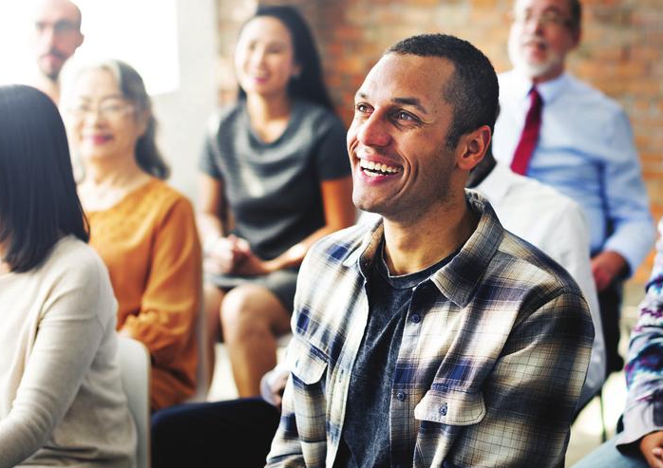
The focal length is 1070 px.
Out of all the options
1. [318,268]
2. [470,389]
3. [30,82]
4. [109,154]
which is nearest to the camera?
[470,389]

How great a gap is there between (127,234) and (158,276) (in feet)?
0.48

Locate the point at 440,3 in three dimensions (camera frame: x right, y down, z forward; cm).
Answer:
(57, -120, 554)

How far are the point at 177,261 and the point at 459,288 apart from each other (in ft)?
4.30

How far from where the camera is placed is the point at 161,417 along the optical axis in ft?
7.56

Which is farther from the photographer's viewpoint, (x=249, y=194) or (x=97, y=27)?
(x=97, y=27)

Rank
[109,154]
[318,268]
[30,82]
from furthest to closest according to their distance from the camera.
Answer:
1. [30,82]
2. [109,154]
3. [318,268]

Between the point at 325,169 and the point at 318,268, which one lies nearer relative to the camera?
the point at 318,268

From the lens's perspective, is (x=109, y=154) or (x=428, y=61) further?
(x=109, y=154)

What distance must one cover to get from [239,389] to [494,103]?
1.73m

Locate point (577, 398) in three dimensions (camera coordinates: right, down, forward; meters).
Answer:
(0.35, 0.23, 1.50)

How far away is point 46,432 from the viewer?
191cm

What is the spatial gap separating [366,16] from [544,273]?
435cm

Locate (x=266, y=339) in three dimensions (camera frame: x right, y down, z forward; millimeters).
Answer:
(-192, 312, 3164)

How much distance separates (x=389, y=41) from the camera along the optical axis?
18.7 ft

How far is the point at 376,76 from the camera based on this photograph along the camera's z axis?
1.63 meters

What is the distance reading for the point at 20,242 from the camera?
79.4 inches

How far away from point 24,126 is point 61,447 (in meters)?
0.60

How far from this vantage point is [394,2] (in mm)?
5632

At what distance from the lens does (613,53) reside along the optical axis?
5.31 meters

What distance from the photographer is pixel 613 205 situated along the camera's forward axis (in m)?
3.27

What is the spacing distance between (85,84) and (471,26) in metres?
3.04

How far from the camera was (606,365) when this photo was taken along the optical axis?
260cm
